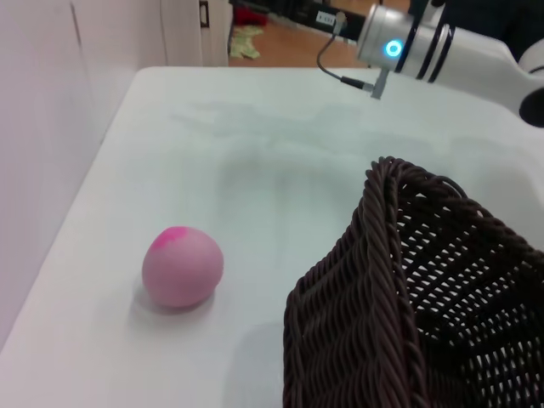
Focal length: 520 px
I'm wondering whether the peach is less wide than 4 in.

Yes

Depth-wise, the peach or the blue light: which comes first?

peach

